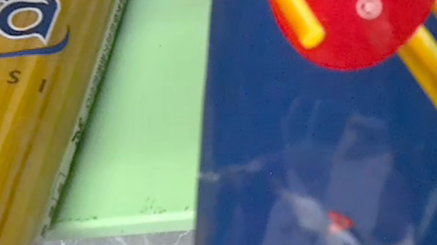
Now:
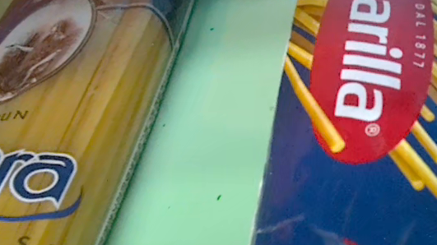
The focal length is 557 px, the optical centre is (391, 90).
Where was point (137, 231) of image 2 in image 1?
[131, 69]
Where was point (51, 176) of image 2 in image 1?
[35, 14]
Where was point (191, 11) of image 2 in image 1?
out of view
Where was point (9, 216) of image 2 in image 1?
out of view
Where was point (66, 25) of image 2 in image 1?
out of view
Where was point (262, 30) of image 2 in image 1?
out of view
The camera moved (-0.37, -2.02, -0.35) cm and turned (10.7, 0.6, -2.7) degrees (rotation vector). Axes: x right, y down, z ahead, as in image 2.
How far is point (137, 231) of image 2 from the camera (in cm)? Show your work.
In image 1: (131, 69)
Lens distortion: small, but non-square pixels can throw off triangulation
Depth ≈ 18.4 cm
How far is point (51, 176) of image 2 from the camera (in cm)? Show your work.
In image 1: (35, 14)
Lens distortion: small, but non-square pixels can throw off triangulation
Depth ≈ 17.2 cm
